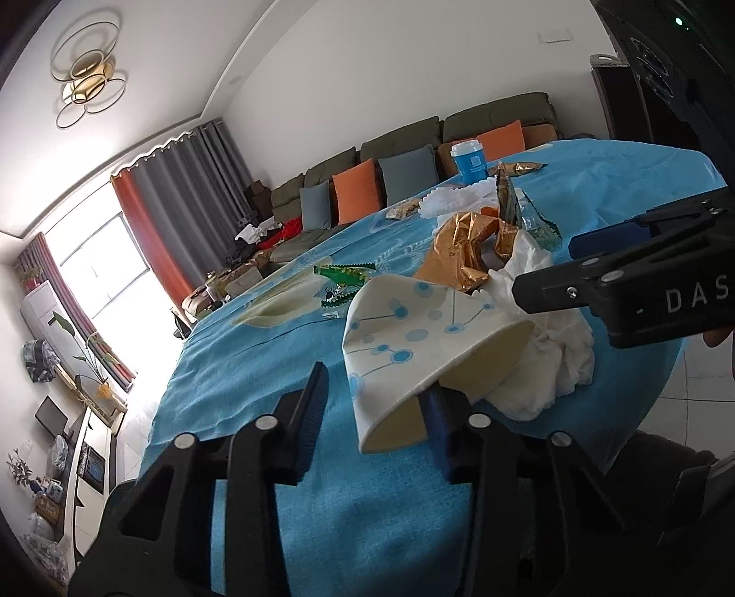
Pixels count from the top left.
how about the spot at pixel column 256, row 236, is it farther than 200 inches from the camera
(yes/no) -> No.
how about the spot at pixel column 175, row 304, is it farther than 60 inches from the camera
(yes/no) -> Yes.
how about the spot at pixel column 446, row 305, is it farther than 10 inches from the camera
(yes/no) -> No.
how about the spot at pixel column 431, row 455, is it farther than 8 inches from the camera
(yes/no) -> No.
